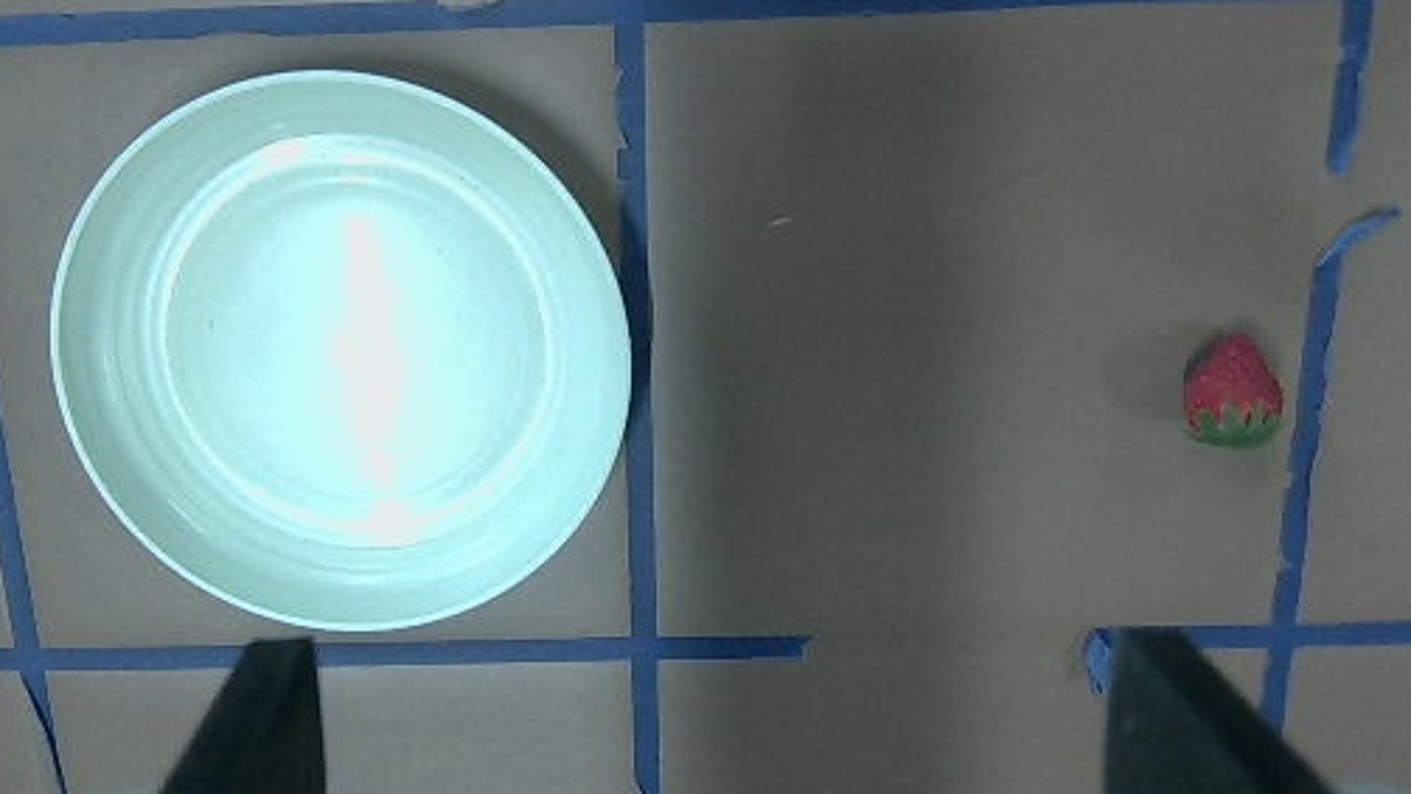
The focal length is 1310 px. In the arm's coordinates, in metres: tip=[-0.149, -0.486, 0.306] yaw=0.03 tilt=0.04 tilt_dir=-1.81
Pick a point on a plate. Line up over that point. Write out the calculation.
Plate: pixel (343, 354)
Going straight down, the gripper lands at: (680, 245)
Gap right in the image ≈ -0.120 m
Gap up in the image ≈ -0.036 m
Image right, in the arm's axes = (cos(yaw), sin(yaw)) = (cos(0.03), sin(0.03)) = (1.000, 0.030)
Image up, in the arm's axes = (-sin(yaw), cos(yaw)) = (-0.030, 1.000)
Move = gap right * image right + gap up * image up = -0.120 * (1.000, 0.030) + (-0.036) * (-0.030, 1.000) = (-0.119, -0.040) m
Target = tip + move = (-0.149, -0.486) + (-0.119, -0.040) = (-0.268, -0.526) m
Distance to move = sqrt((-0.119)^2 + (-0.040)^2) = 0.126 m
Lined up already (within 0.02 m)? 0.126 >= 0.02, so no
